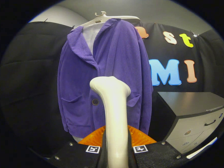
### What distance is the garment steamer located at column 115, row 117 from the camera at (millimeters)? A rough figure will do.
110 millimetres.

### What distance separates pixel column 142, row 53 from the camera (millimeters)? A rough figure will do.
244 millimetres.

### What depth would a depth sensor at the camera report for pixel column 125, row 44 (millimeters)? A rough figure will do.
243 millimetres.

### Compute the depth of pixel column 181, row 121 in camera coordinates. Report lengths in millimeters. A rough figure will do.
173 millimetres.

